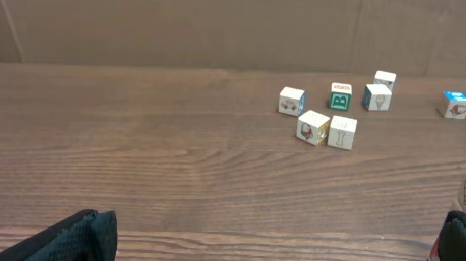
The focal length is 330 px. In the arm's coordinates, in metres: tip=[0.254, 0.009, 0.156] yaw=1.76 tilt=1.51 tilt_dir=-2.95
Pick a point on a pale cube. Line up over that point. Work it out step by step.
Pale cube: pixel (342, 125)
Where the gripper would land: below the picture
Error right in the picture ≈ 0.103 m
Error up in the picture ≈ 0.279 m
Picture right, in the arm's axes = (cos(yaw), sin(yaw)) = (cos(1.76), sin(1.76)) = (-0.188, 0.982)
Picture up, in the arm's axes = (-sin(yaw), cos(yaw)) = (-0.982, -0.188)
Move = error right · picture right + error up · picture up = 0.103 · (-0.188, 0.982) + 0.279 · (-0.982, -0.188) = (-0.293, 0.049) m
Goal = tip + move = (0.254, 0.009) + (-0.293, 0.049) = (-0.039, 0.058) m
Length of the move = √((-0.293)² + 0.049²) = 0.297 m
Already lined up (within 0.02 m)? 0.297 ≥ 0.02, so no
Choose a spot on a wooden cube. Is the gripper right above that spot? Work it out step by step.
Wooden cube: pixel (313, 121)
Where the gripper would land: below the picture
Error right in the picture ≈ 0.069 m
Error up in the picture ≈ 0.286 m
Picture right, in the arm's axes = (cos(yaw), sin(yaw)) = (cos(1.76), sin(1.76)) = (-0.188, 0.982)
Picture up, in the arm's axes = (-sin(yaw), cos(yaw)) = (-0.982, -0.188)
Move = error right · picture right + error up · picture up = 0.069 · (-0.188, 0.982) + 0.286 · (-0.982, -0.188) = (-0.294, 0.014) m
Goal = tip + move = (0.254, 0.009) + (-0.294, 0.014) = (-0.040, 0.023) m
Length of the move = √((-0.294)² + 0.014²) = 0.294 m
Lined up (within 0.02 m)? 0.294 ≥ 0.02, so no
